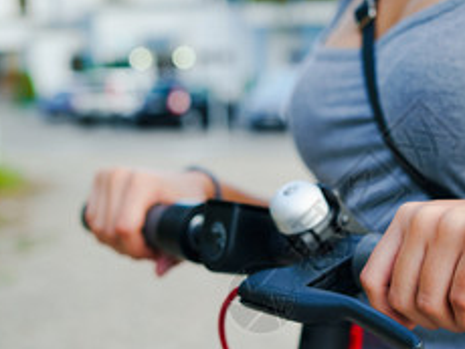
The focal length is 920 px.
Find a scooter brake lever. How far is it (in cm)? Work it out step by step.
Position in the image: (324, 301)
Edge pixels: (249, 275), (423, 343)
Apparent size = √((423 − 249)² + (343 − 275)²) = 187 px
Actual size ≈ 11.3 cm
Depth = focal length × actual size ÷ apparent size = 920 × 11.3 ÷ 187 = 55.6 cm
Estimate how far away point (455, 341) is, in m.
0.736
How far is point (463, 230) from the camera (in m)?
0.520
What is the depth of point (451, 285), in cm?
52.4
